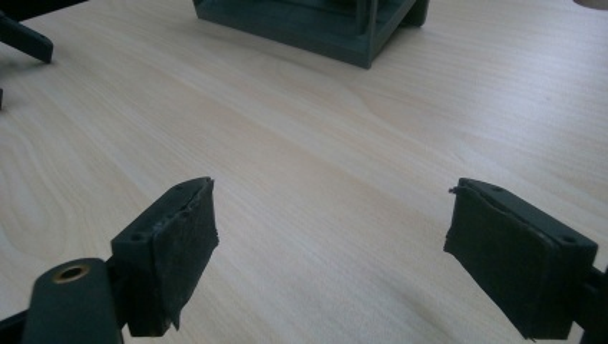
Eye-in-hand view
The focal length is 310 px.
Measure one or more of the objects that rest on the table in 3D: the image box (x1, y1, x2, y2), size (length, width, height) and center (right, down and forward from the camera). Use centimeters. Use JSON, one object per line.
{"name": "black plastic part", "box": [445, 179, 598, 340], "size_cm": [4.8, 1.5, 5.5], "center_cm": [6.3, 3.0, 10.2]}

